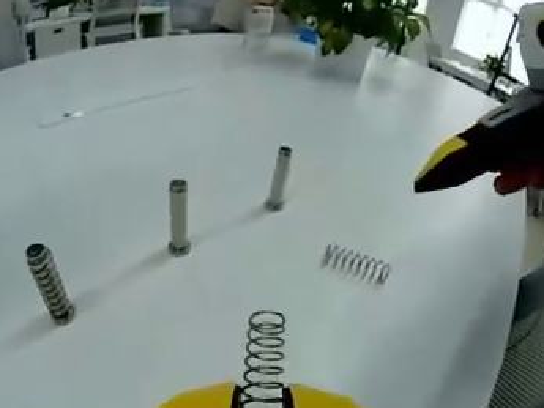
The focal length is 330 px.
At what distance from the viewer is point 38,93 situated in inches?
19.97

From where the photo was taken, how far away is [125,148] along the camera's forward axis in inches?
14.12

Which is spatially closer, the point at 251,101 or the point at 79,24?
the point at 251,101

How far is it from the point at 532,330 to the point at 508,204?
247mm

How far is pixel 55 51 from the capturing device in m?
2.169

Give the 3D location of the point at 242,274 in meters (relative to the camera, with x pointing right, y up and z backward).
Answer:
(-0.021, -0.050, -0.233)

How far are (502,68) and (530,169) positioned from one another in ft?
9.935

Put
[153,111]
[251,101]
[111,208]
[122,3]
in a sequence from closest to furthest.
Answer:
1. [111,208]
2. [153,111]
3. [251,101]
4. [122,3]

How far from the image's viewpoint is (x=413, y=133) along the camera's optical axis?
0.565m

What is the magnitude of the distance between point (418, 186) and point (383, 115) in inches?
17.80

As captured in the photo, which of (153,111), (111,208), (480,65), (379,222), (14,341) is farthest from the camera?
(480,65)

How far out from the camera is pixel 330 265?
254mm

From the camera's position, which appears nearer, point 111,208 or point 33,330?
point 33,330

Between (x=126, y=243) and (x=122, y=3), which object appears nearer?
(x=126, y=243)

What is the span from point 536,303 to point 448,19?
234.64 inches

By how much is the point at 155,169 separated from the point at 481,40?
232.13 inches

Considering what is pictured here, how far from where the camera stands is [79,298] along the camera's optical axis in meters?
0.190

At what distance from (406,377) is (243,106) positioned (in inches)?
17.67

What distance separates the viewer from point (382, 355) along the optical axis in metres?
0.193

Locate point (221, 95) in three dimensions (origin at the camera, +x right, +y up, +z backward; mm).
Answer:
(-86, 189, -551)

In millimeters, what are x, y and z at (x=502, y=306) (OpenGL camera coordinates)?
(212, -88, -242)

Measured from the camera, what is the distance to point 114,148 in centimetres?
35.4

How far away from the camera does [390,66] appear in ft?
4.120
